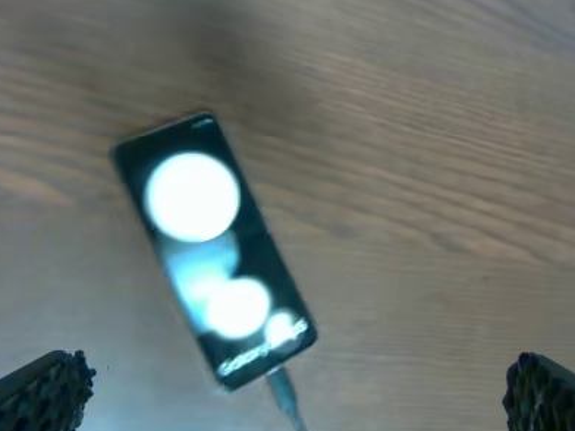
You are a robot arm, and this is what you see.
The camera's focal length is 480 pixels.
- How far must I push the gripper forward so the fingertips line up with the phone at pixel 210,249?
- It's 18.1 centimetres.
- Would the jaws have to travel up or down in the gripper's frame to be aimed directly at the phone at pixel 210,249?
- You'd move down.
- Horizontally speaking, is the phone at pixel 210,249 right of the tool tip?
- No
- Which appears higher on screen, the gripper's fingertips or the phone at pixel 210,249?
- In the photo, the phone at pixel 210,249 appears higher than the gripper's fingertips.
